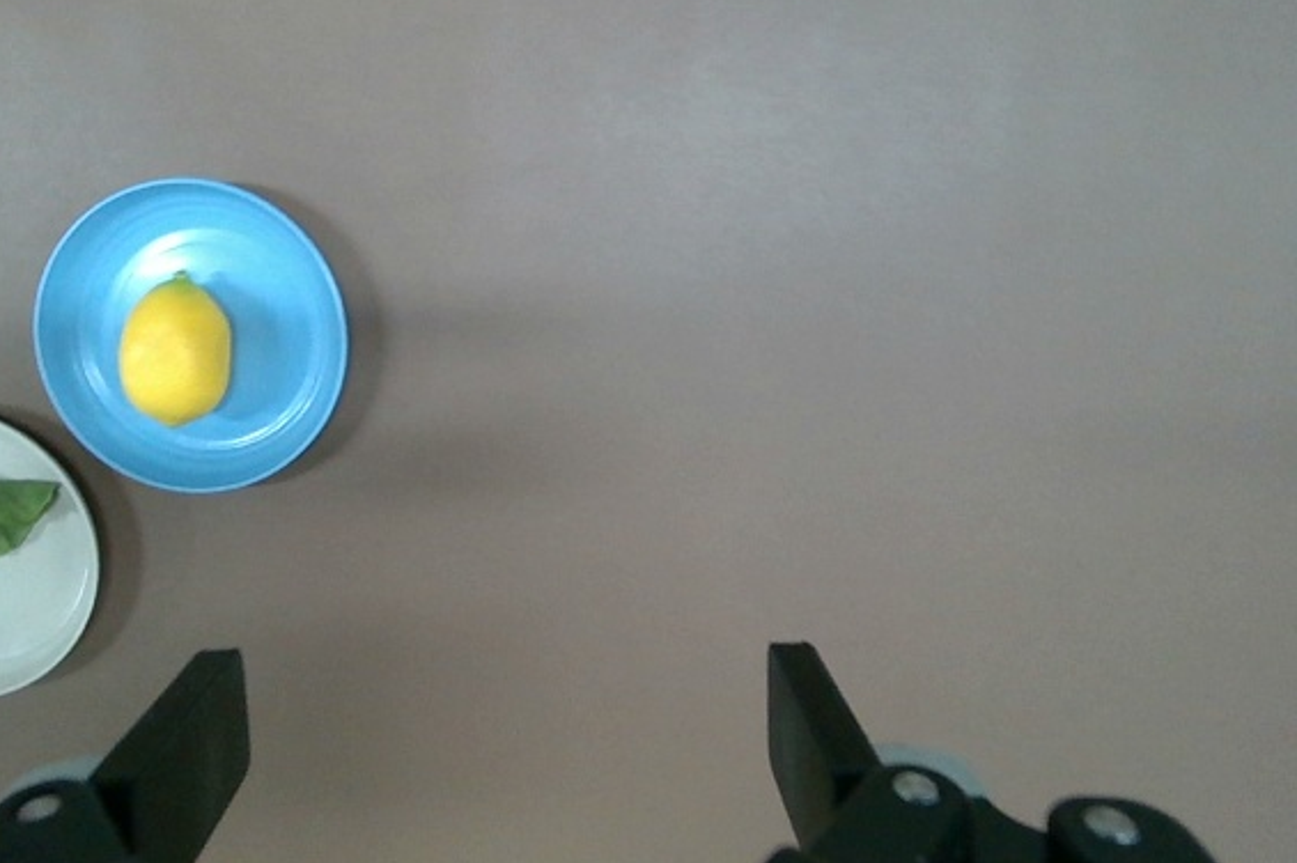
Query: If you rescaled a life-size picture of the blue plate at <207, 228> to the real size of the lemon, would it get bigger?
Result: no
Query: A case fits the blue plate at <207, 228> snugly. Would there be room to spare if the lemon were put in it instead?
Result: yes
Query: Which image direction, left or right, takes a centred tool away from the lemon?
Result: right
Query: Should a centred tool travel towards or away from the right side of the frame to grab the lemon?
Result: away from
